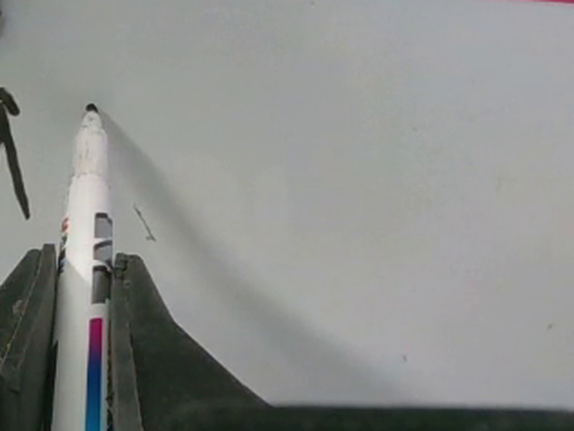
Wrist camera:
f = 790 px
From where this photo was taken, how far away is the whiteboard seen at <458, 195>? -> 0.201 m
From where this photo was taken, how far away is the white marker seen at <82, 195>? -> 0.154 m
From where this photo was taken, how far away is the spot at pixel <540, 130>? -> 0.195 m
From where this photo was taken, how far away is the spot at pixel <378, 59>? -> 0.187 m
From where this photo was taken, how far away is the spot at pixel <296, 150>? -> 0.194 m
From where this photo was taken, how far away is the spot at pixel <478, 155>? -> 0.197 m
